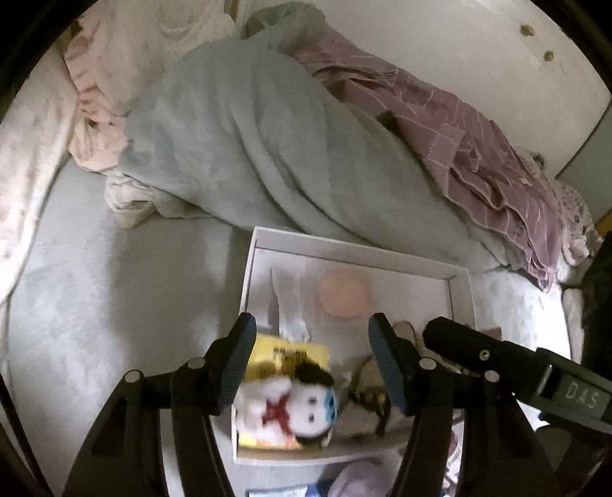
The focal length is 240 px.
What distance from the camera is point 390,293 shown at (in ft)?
0.80

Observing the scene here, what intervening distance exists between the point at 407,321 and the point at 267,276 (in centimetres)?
15.8

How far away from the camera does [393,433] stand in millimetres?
166

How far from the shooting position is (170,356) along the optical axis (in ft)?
0.55

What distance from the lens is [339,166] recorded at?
20.9cm

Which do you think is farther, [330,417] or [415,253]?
[415,253]

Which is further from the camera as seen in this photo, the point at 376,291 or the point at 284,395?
the point at 376,291

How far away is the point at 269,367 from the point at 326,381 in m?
0.04

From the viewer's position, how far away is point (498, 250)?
0.27m

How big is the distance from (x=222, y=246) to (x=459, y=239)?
277 mm

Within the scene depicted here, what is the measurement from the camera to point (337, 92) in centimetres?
31.0

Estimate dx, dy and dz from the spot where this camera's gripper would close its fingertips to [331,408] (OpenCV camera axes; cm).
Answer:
(1.5, 7.5, 1.3)

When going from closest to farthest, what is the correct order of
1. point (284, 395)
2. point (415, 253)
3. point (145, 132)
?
1. point (284, 395)
2. point (145, 132)
3. point (415, 253)

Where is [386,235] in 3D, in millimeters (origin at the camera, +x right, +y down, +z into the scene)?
(80, -22, 237)

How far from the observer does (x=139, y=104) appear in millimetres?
170

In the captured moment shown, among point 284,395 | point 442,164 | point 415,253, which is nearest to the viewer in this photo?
point 284,395

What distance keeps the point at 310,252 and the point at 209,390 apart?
16.8 centimetres

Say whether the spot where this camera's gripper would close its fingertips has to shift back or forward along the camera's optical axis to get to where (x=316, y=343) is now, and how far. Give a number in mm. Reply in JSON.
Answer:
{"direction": "forward", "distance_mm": 70}

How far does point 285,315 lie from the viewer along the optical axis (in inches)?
7.96

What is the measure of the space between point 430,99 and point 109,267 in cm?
84.8

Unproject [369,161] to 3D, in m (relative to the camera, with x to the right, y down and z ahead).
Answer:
(0.057, -0.094, 0.213)

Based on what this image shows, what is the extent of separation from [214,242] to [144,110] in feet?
0.56

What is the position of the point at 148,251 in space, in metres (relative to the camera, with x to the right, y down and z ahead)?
(-0.173, -0.005, 0.206)

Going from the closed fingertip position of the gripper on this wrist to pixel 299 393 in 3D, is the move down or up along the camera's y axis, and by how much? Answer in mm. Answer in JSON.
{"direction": "down", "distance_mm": 58}

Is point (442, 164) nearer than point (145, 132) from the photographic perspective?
No

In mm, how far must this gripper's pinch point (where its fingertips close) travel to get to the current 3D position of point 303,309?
81

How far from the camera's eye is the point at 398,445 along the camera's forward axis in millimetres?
146
